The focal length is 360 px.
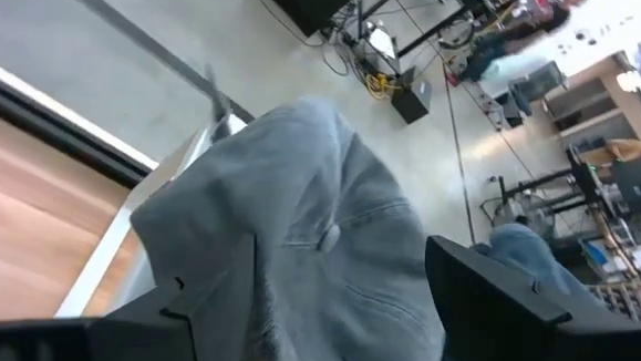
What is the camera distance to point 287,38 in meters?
2.38

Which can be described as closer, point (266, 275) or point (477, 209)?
point (266, 275)

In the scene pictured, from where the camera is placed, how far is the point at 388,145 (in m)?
2.79

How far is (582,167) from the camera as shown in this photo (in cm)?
361.0

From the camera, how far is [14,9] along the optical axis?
48.42 inches

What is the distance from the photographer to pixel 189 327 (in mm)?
59

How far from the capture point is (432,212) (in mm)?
2819

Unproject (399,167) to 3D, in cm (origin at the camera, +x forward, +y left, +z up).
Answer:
(275.8, -59.8, 9.6)

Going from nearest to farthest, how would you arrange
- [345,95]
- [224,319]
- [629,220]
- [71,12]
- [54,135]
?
[224,319]
[54,135]
[71,12]
[345,95]
[629,220]

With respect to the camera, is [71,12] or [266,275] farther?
[71,12]

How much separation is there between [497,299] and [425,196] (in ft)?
9.53

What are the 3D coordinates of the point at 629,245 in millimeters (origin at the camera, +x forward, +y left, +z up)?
(3756, -3219, -677)

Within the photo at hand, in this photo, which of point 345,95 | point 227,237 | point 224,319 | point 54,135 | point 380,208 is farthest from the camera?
point 345,95

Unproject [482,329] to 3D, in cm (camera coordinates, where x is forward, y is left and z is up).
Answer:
(7.8, -3.5, -3.2)

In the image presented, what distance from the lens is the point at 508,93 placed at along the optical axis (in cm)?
477.7

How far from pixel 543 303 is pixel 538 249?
0.21 meters

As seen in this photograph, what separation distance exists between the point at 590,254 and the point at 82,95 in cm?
451.3

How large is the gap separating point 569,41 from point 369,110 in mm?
3330

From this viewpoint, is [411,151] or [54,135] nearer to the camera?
[54,135]

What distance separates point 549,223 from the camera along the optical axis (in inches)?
148.60

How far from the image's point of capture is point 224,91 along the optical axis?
1779 mm

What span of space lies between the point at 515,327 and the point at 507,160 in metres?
5.15

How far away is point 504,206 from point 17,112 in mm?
4203
